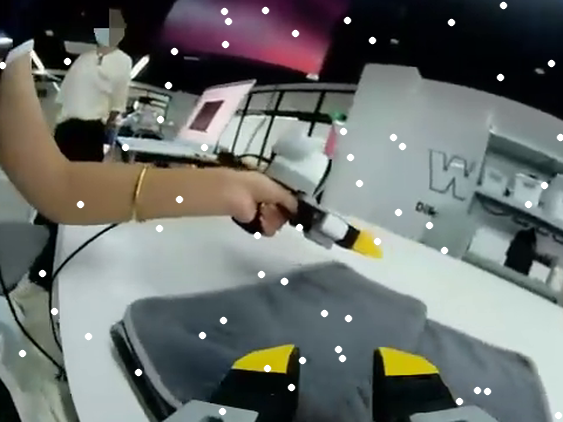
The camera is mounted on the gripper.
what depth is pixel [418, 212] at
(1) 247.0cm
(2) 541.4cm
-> 1
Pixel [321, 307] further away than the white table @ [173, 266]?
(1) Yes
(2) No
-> 2
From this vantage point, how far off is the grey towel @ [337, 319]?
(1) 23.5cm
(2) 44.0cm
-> 1
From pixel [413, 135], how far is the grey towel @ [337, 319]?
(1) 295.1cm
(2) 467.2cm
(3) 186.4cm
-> 1
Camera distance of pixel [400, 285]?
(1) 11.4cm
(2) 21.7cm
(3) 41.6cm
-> 3
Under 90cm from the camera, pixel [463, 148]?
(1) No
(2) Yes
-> 1
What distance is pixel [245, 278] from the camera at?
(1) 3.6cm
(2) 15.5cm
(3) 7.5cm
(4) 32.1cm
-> 4
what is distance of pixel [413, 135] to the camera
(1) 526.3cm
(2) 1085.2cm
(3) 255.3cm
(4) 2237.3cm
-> 3
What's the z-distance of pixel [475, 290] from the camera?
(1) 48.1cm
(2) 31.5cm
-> 1
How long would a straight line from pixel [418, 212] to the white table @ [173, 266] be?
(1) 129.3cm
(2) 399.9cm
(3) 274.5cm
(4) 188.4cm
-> 3
